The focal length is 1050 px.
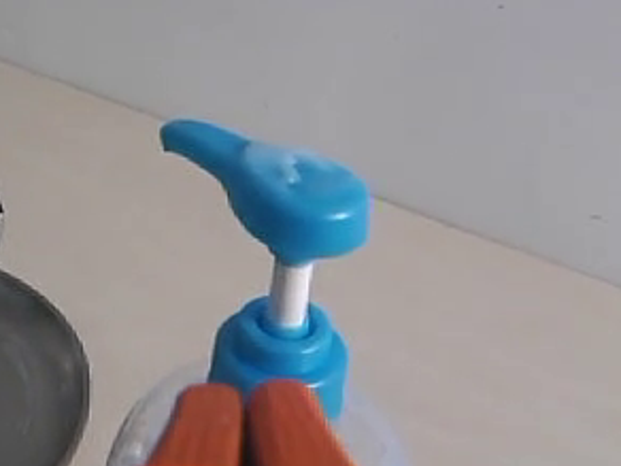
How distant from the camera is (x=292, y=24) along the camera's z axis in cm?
74.3

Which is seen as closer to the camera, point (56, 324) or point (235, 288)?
point (56, 324)

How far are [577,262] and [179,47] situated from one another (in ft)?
1.084

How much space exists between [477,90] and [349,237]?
483 millimetres

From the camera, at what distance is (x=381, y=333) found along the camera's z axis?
646 mm

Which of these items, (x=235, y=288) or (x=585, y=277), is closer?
(x=235, y=288)

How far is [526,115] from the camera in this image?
27.52 inches

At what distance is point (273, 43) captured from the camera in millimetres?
757

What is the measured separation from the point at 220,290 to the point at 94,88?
280 mm

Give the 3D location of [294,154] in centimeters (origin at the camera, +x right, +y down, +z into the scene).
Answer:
(-0.4, -1.9, 25.5)

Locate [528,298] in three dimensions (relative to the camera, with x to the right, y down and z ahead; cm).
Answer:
(14.1, 4.2, 70.1)

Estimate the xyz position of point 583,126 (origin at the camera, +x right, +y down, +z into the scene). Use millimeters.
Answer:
(174, -69, 685)

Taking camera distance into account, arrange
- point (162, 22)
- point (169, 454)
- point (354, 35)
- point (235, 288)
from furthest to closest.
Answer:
point (162, 22), point (354, 35), point (235, 288), point (169, 454)

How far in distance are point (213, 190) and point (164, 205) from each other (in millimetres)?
43

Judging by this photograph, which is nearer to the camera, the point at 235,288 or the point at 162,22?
the point at 235,288

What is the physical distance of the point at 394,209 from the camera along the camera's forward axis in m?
0.773

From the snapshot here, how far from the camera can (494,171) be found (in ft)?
2.389

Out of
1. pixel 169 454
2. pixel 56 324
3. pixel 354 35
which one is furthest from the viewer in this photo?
pixel 354 35

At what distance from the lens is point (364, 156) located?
2.521ft

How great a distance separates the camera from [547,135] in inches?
27.51

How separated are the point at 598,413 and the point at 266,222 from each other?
422mm

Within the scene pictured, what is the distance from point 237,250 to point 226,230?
0.023 m

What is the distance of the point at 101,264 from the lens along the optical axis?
2.164ft
